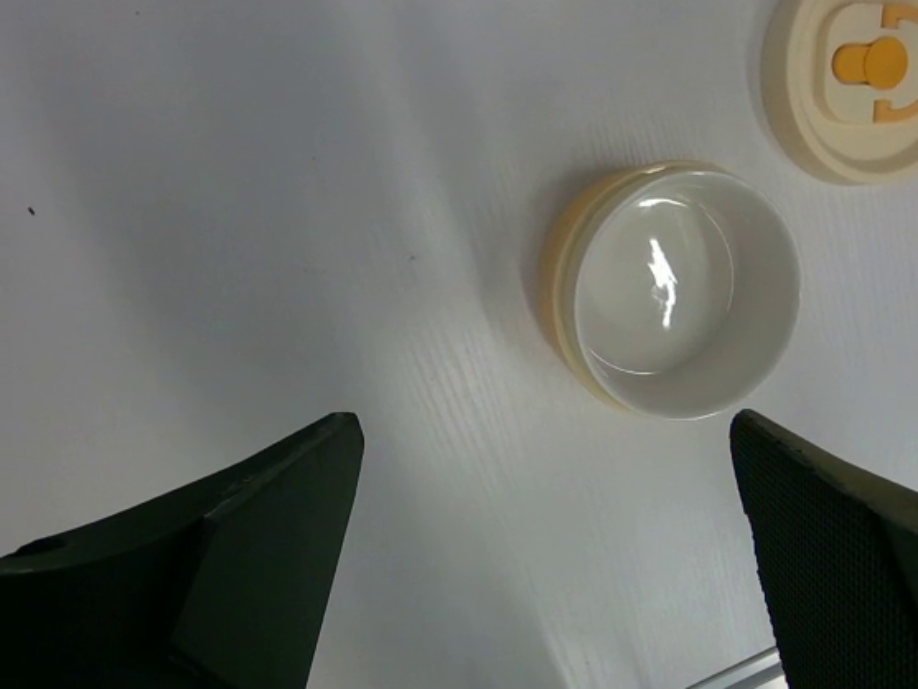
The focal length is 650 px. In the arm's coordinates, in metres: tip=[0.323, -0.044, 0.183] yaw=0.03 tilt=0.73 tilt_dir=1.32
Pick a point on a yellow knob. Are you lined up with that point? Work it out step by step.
Yellow knob: pixel (877, 65)
Spot straight below the gripper: (461, 327)
Offset right in the picture ≈ 0.206 m
Offset up in the picture ≈ 0.125 m
Picture right, in the arm's axes = (cos(yaw), sin(yaw)) = (cos(0.03), sin(0.03)) = (1.000, 0.030)
Picture up, in the arm's axes = (-sin(yaw), cos(yaw)) = (-0.030, 1.000)
Move = offset right * picture right + offset up * picture up = 0.206 * (1.000, 0.030) + 0.125 * (-0.030, 1.000) = (0.202, 0.131) m
New position = tip + move = (0.323, -0.044) + (0.202, 0.131) = (0.525, 0.087) m
Length of the move = sqrt(0.202^2 + 0.131^2) = 0.241 m
Lined up (within 0.02 m)? 0.241 >= 0.02, so no
